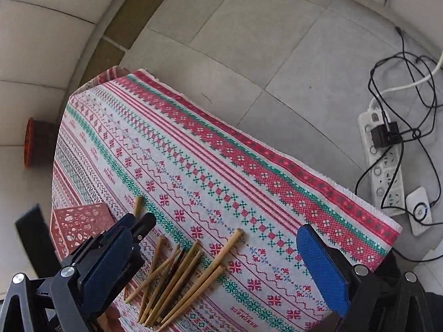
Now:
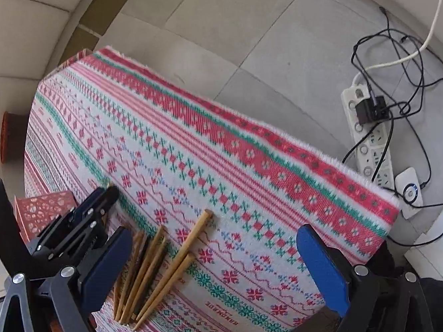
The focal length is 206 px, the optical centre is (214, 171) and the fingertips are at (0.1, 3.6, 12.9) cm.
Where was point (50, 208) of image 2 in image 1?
[85, 218]
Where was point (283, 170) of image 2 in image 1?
[303, 198]
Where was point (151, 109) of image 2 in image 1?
[191, 139]
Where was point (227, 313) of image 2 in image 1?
[249, 317]
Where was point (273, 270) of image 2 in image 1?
[290, 280]
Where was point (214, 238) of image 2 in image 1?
[243, 252]
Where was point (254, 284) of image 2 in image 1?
[274, 291]
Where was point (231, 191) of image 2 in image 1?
[260, 215]
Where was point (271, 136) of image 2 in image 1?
[294, 168]
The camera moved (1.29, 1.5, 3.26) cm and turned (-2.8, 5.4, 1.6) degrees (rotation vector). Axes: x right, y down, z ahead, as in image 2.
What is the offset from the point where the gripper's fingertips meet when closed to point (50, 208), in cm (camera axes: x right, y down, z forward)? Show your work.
Match in image 1: (85, 218)
Lens distortion: too large to triangulate
Depth by eye ≈ 22.3 cm
Right of the camera ≈ -23.7 cm
Down from the camera ≈ 5.3 cm
Offset = (right, down, depth) - fingertips = (-23.7, 5.3, 22.3) - (0.1, 3.6, 12.9) = (-23.8, 1.7, 9.4) cm
Between the fingers? no
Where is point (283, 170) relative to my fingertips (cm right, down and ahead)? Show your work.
Match in image 1: (303, 198)
Lens distortion: too large to triangulate
Depth by eye ≈ 15.0 cm
Right of the camera ≈ 5.2 cm
Down from the camera ≈ -0.1 cm
Offset = (right, down, depth) - fingertips = (5.2, -0.1, 15.0) - (0.1, 3.6, 12.9) = (5.1, -3.7, 2.1) cm
Between the fingers? no
